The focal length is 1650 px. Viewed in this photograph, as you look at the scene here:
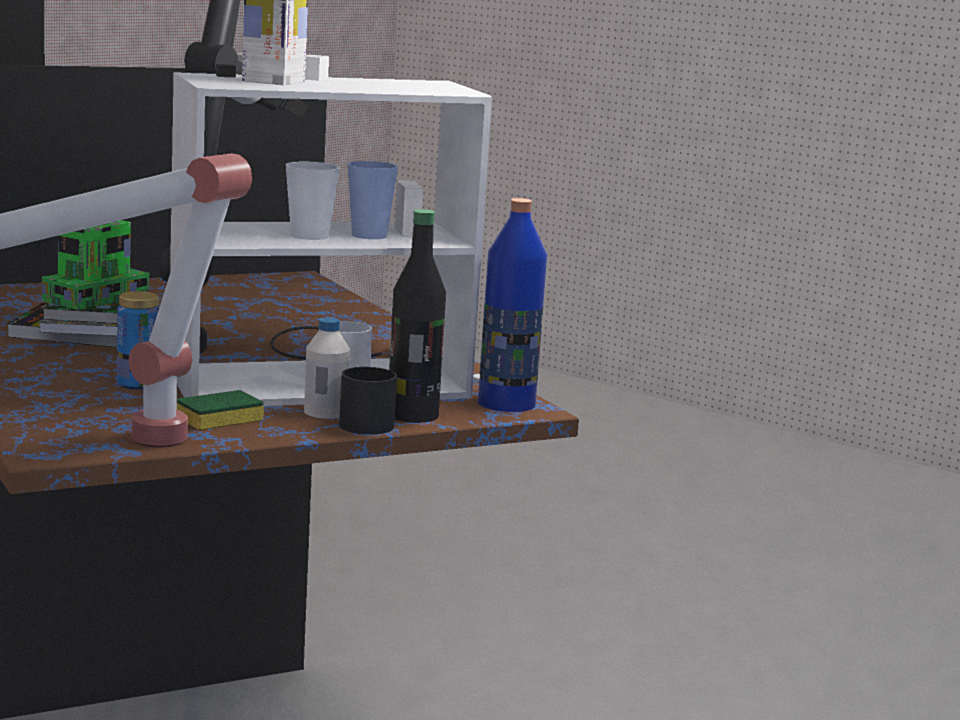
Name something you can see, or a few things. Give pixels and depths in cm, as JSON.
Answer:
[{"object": "jar", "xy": [133, 330], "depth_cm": 240.6}, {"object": "bottle", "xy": [418, 328], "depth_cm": 233.1}]

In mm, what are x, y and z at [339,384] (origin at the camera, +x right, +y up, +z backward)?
(-201, -35, -2354)

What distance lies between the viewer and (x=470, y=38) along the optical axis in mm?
6009

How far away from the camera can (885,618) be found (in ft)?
13.19

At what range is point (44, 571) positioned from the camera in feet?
10.53

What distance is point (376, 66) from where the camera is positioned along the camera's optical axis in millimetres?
6162

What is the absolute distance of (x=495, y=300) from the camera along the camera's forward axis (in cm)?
241.6

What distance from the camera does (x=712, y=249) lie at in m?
5.56

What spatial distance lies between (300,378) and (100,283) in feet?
1.32

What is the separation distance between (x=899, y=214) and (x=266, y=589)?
2610 millimetres

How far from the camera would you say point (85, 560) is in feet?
10.64

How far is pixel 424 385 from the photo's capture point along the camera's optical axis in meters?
2.36

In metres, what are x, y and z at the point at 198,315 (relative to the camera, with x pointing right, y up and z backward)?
(-0.398, 0.063, -2.330)

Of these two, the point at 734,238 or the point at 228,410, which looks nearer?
the point at 228,410

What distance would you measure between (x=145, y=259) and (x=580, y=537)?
1.70m

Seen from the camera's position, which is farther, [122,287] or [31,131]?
[31,131]

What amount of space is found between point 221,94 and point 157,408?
441mm

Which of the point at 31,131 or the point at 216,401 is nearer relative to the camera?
the point at 216,401
